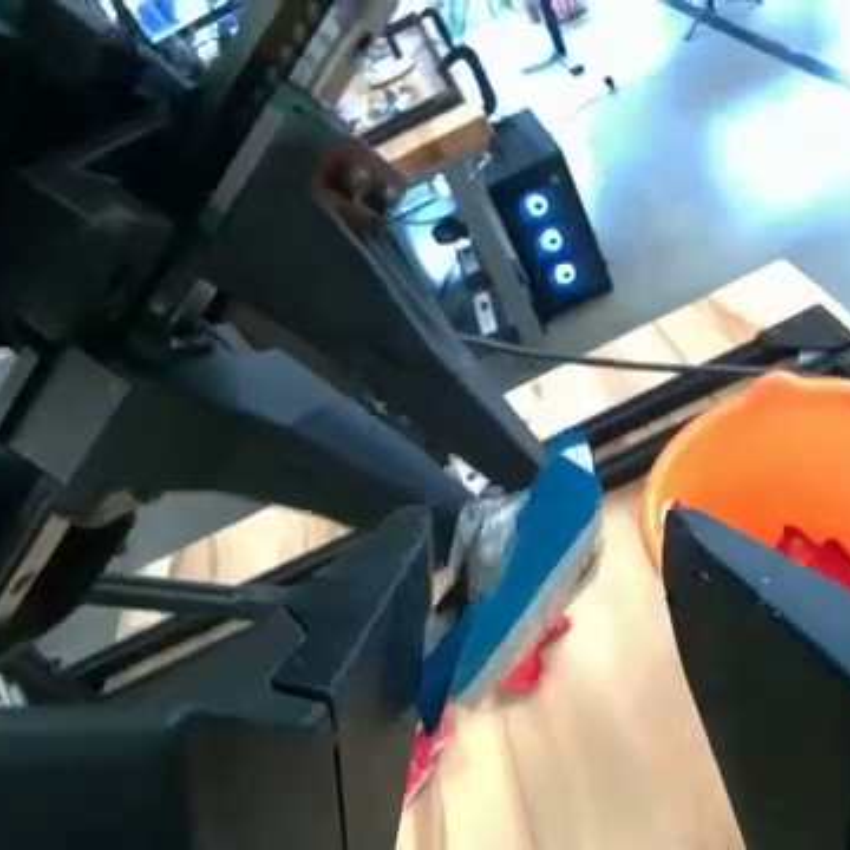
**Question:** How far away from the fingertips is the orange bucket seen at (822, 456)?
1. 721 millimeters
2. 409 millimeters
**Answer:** 2

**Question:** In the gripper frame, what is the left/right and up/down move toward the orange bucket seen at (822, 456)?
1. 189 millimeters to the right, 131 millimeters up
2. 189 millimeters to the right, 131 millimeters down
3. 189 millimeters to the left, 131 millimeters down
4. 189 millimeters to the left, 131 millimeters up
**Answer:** 2

